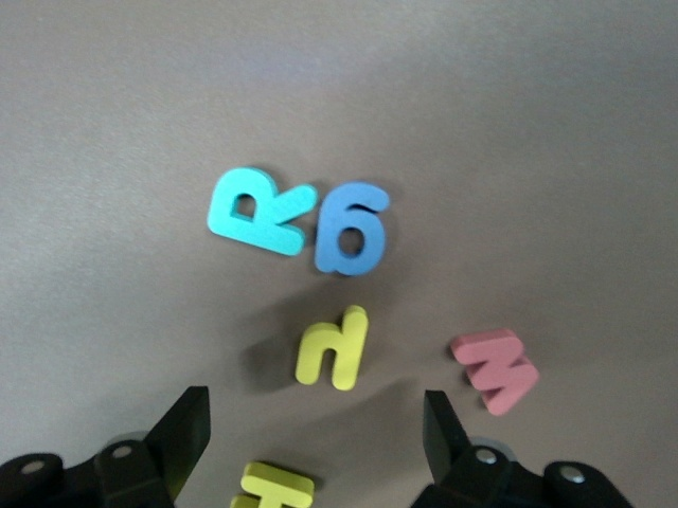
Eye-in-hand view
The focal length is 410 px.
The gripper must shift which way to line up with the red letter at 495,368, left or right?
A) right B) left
A)
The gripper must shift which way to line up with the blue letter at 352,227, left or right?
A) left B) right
B)
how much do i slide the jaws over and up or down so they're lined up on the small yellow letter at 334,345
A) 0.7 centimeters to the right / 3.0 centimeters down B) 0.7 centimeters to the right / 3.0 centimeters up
B)
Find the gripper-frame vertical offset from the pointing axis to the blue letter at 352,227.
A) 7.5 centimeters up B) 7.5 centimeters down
A)
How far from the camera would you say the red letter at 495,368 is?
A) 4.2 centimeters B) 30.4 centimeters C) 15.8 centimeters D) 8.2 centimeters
C)
